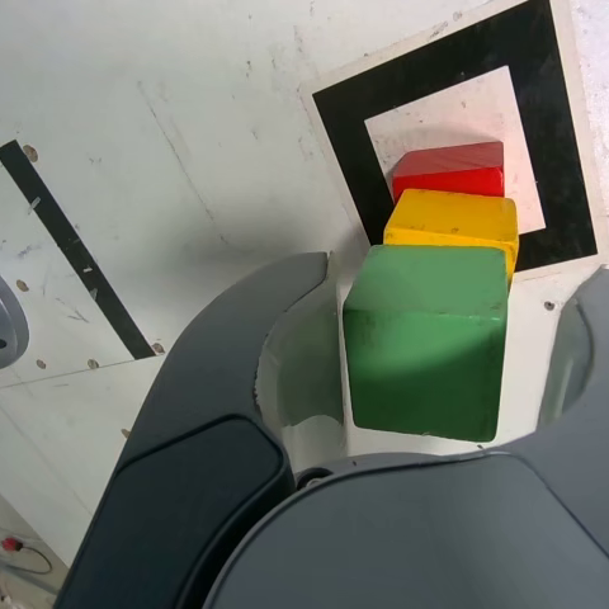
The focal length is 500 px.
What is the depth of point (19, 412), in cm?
41.5
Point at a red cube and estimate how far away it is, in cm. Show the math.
Location: (471, 168)
Edge pixels: (393, 174), (503, 169)
Size in the image = √((503 − 393)² + (174 − 169)²) = 110 px
Physical size ≈ 4.0 cm
Distance = focal length × physical size ÷ size in the image = 500 × 4.0 ÷ 110 = 18.2 cm
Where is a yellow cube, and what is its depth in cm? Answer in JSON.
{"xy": [429, 216], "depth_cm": 16.2}
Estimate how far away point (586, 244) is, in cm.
21.7
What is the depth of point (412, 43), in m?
0.196
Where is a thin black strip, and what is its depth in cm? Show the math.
Location: (26, 176)
Edge pixels: (4, 145), (145, 356)
Size in the image = √((145 − 4)² + (356 − 145)²) = 254 px
Physical size ≈ 14.9 cm
Distance = focal length × physical size ÷ size in the image = 500 × 14.9 ÷ 254 = 29.3 cm
